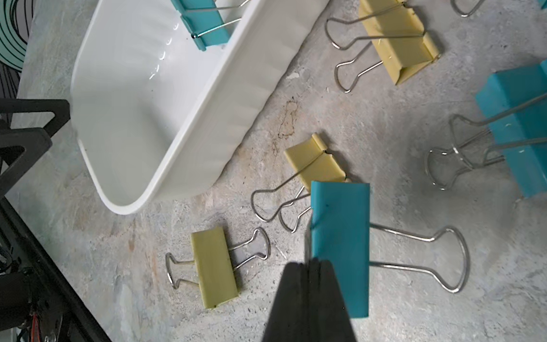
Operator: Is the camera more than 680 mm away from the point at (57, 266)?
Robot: nope
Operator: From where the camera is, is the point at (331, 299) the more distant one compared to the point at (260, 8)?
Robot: nope
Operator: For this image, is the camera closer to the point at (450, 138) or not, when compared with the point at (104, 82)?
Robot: yep
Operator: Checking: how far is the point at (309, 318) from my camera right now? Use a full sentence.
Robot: The distance from the camera to the point at (309, 318) is 73 mm.
